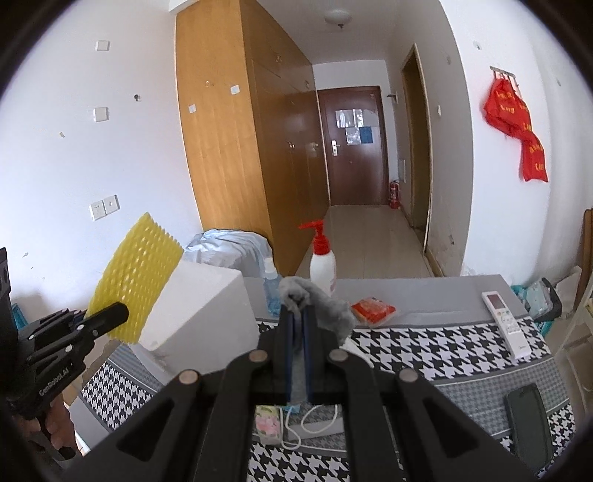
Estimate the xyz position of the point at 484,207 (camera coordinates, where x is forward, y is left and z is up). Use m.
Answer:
(0.948, -1.068, 0.258)

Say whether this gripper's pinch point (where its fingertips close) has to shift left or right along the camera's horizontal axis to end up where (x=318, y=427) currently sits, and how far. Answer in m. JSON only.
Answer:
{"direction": "right", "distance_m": 0.027}

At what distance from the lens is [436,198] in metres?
1.599

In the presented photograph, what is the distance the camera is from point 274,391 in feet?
0.211

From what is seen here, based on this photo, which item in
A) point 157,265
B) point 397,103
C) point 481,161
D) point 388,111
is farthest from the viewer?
point 388,111

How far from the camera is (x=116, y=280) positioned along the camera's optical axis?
5.55 inches

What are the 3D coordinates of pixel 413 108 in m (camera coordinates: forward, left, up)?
(1.910, -1.290, 1.607)

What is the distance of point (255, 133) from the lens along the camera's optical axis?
1239 millimetres

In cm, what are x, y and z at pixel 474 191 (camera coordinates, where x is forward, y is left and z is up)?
(93.7, -98.0, 33.8)

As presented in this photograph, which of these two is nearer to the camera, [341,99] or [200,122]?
[200,122]

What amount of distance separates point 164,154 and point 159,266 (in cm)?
144.7

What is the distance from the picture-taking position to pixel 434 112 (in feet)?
4.190

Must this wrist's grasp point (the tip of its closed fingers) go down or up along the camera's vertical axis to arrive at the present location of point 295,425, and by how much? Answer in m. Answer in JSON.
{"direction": "down", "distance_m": 0.193}

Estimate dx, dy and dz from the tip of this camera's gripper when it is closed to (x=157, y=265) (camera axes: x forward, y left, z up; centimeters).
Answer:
(4.6, 12.5, 2.5)

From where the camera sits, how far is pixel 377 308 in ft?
1.300

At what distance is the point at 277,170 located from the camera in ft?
5.242

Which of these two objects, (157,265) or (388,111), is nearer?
(157,265)

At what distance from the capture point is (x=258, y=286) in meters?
0.567

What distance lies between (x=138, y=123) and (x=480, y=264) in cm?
229.2

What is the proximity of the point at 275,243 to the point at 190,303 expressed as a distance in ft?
4.408

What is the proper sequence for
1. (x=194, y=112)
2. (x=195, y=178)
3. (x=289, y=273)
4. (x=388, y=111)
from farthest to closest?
(x=388, y=111) > (x=289, y=273) > (x=195, y=178) > (x=194, y=112)

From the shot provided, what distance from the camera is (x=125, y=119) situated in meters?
0.857

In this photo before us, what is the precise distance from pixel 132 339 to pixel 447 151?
5.854 ft

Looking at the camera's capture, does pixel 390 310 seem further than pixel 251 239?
No

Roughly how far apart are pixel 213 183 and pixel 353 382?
161.9 cm

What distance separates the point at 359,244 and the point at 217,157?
5.471ft

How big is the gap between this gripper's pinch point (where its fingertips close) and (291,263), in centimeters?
178.8
